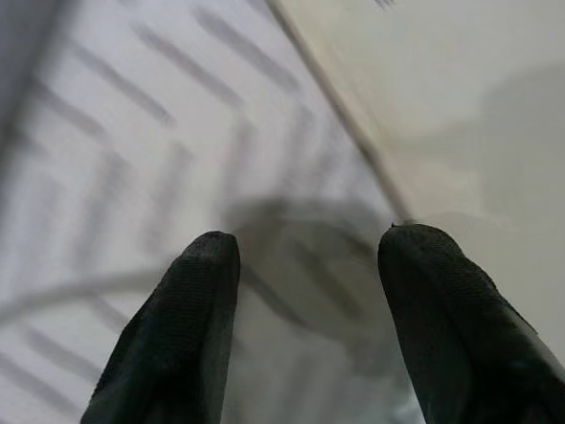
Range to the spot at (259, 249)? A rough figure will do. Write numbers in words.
eleven centimetres
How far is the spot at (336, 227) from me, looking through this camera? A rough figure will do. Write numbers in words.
eleven centimetres
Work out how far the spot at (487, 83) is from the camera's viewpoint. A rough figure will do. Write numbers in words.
eleven centimetres
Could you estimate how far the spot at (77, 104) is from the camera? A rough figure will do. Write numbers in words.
eleven centimetres
